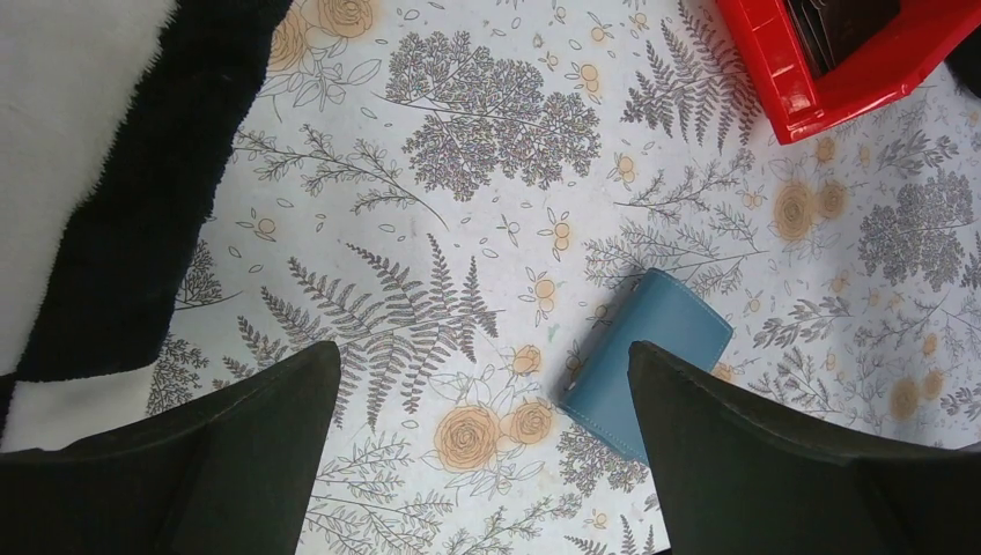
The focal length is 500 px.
For alignment with the end red plastic bin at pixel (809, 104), what lateral step should the arm take? Approximately 0.200 m to the right.
What's the depth of the end red plastic bin in this frame? I'd say 0.308 m.
